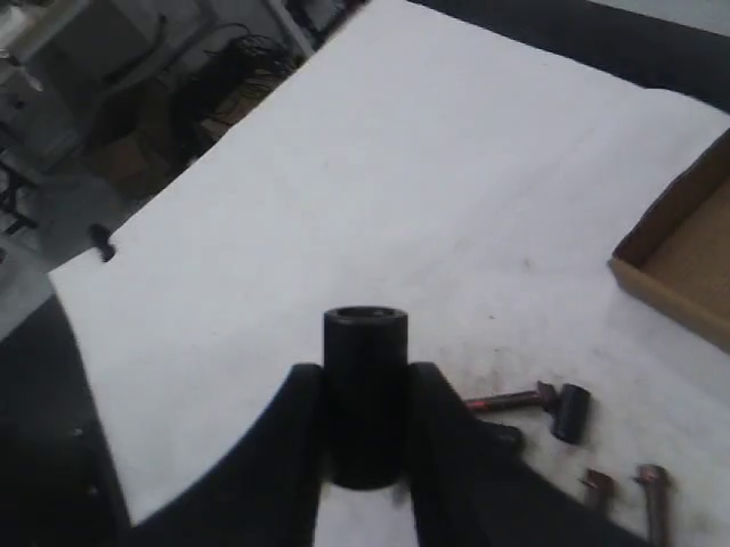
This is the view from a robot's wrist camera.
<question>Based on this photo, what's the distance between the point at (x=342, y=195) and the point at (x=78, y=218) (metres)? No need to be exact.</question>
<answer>2.13 m</answer>
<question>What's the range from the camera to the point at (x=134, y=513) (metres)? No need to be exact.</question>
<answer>0.50 m</answer>
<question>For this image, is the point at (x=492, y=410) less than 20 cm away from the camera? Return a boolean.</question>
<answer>false</answer>
